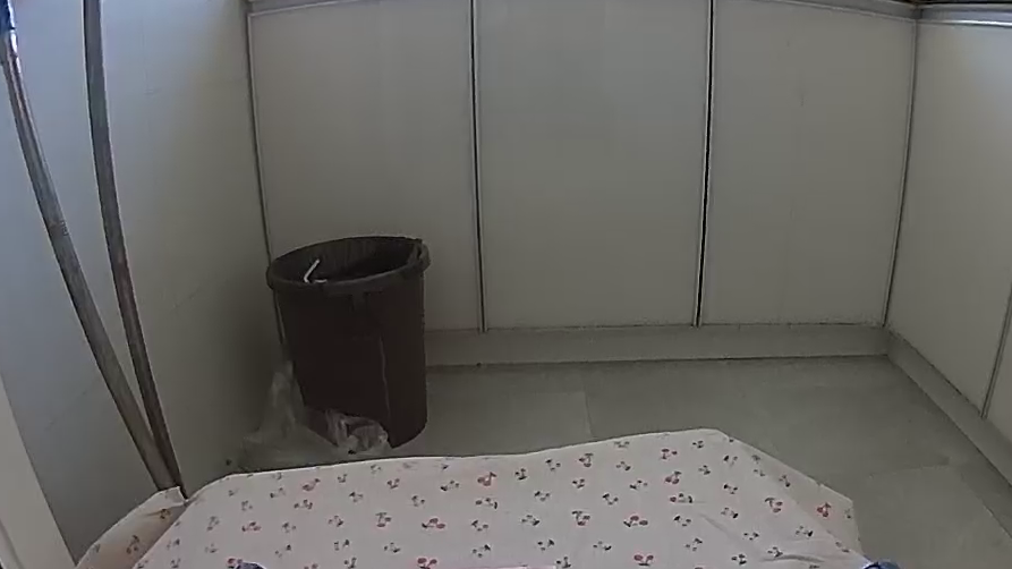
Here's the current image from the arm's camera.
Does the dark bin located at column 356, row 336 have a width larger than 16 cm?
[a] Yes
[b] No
[a]
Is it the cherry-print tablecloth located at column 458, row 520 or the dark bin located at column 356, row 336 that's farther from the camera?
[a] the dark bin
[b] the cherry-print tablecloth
[a]
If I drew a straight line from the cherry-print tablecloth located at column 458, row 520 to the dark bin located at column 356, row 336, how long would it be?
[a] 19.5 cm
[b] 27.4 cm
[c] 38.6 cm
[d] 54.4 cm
[d]
